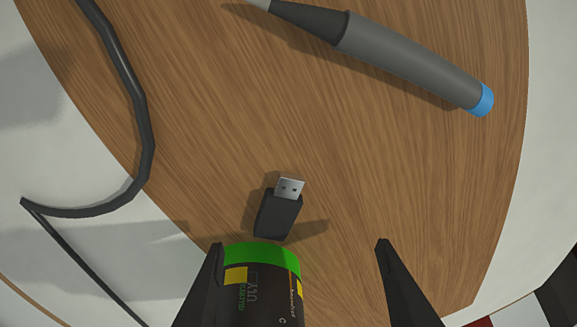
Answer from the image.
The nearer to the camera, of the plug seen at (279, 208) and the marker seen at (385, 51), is the marker.
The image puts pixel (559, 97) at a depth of 108 mm.
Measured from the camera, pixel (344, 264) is 181 mm away.
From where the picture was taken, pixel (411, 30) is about 91 mm away.
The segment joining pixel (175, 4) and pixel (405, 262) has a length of 215 mm.
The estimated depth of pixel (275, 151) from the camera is 122 mm.
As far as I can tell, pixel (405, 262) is 188 mm from the camera.
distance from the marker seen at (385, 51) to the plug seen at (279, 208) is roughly 86 mm
